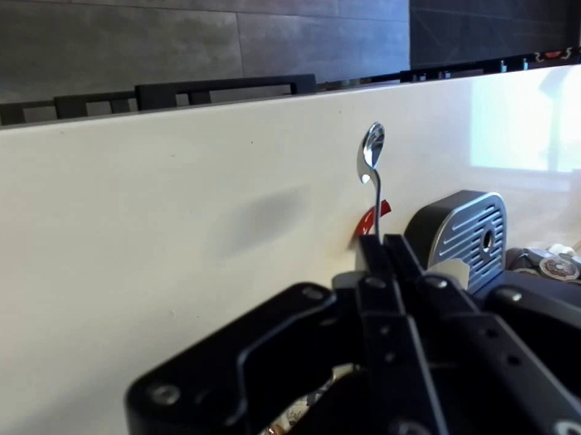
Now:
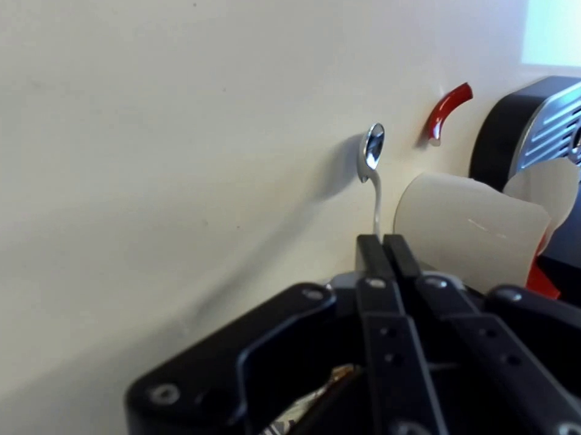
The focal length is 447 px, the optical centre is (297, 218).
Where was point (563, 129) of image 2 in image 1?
[472, 233]
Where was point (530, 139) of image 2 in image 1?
[442, 241]
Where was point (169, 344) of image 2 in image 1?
hidden
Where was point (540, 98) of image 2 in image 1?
[448, 210]
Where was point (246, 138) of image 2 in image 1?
[208, 246]
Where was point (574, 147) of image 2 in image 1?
[485, 247]
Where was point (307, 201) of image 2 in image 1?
[257, 294]
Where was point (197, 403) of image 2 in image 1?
on the gripper
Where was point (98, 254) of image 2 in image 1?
[89, 337]
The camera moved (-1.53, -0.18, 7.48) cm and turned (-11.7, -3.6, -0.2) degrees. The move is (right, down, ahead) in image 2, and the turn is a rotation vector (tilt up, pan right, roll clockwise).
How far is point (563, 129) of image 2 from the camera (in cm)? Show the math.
Same point in image 1: (472, 233)
Lens distortion: small
Without the rotation = (472, 233) rotated by (11.7, 3.6, 0.2) degrees = (508, 141)
Shift in x = 508 − 563 = -55 px
Pixels from centre = 508 − 297 = 211 px
Depth = (focal length × move right − pixels from centre × move ahead) ÷ shift = (447 × (-1.53) − 211 × 7.48) ÷ (-55) = (-683.91 − 1578.28) ÷ (-55) = -2262.19 ÷ (-55) = 41.1 cm
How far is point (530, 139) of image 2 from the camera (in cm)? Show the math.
Same point in image 1: (442, 241)
Lens distortion: small
Without the rotation = (442, 241) rotated by (11.7, 3.6, 0.2) degrees = (476, 149)
Shift in x = 476 − 530 = -54 px
Pixels from centre = 476 − 297 = 179 px
Depth = (focal length × move right − pixels from centre × move ahead) ÷ shift = (447 × (-1.53) − 179 × 7.48) ÷ (-54) = (-683.91 − 1338.92) ÷ (-54) = -2022.83 ÷ (-54) = 37.5 cm
